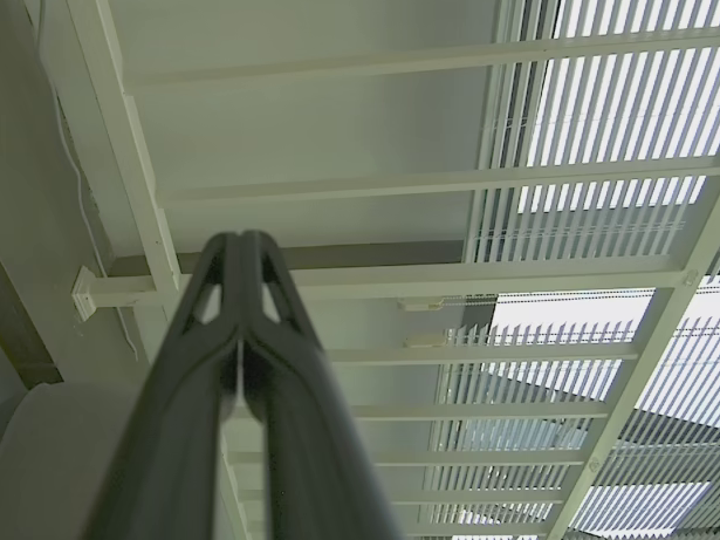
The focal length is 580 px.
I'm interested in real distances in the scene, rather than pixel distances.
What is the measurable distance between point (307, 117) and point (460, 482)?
1.03 meters

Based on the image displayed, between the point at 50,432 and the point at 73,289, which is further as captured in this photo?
the point at 73,289

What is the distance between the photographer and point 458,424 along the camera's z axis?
4.771ft

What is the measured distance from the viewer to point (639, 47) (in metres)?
0.73

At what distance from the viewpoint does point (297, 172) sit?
1.14m

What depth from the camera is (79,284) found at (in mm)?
945

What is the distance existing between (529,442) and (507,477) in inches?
5.49

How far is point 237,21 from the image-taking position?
0.90 metres

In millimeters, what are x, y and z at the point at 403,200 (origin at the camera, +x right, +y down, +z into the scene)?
(84, -141, 1211)

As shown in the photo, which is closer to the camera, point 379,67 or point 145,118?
point 379,67

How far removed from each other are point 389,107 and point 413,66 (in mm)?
359

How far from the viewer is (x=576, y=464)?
1.41 m

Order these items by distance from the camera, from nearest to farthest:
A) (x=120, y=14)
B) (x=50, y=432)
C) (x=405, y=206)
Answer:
(x=50, y=432) → (x=120, y=14) → (x=405, y=206)

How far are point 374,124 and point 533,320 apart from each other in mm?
507

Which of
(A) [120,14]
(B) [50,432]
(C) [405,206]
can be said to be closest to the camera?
(B) [50,432]

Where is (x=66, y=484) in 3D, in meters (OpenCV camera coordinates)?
(-0.318, 0.239, 0.595)

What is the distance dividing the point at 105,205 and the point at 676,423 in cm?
146.6

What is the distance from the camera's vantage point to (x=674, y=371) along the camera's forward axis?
1.50 m

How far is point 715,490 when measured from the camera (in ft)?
6.19

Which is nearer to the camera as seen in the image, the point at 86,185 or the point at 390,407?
the point at 86,185

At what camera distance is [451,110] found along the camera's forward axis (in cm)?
108.3

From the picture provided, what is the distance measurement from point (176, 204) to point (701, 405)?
138.3 centimetres

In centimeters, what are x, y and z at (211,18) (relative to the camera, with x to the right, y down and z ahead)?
(-23.7, -41.4, 89.0)
